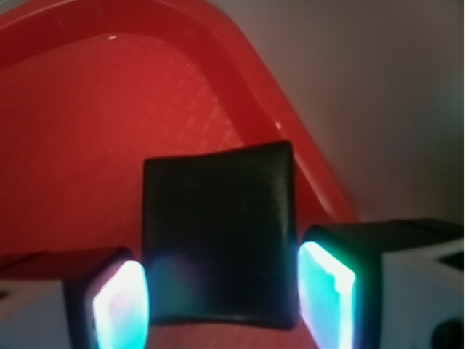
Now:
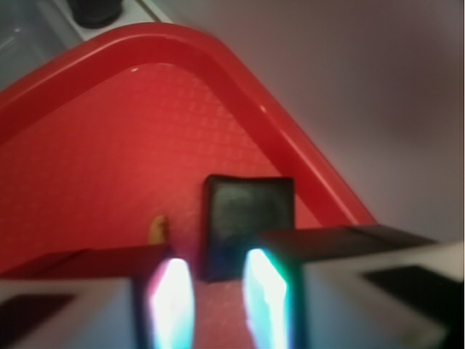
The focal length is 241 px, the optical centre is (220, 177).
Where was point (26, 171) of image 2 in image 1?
out of view
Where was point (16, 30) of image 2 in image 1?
out of view
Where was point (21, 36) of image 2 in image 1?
out of view
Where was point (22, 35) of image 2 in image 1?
out of view
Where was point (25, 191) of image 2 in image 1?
out of view
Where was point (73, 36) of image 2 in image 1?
out of view
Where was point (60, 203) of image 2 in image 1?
out of view
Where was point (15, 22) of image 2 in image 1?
out of view
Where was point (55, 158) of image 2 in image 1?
out of view
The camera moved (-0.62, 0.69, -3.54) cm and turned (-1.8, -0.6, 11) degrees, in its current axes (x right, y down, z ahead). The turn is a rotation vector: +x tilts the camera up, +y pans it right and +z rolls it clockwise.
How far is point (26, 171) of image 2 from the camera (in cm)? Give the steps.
Same point in image 1: out of view, so can't triangulate
Depth ≈ 12.1 cm
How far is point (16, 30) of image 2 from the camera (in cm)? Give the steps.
Same point in image 1: out of view, so can't triangulate
Depth ≈ 14.4 cm
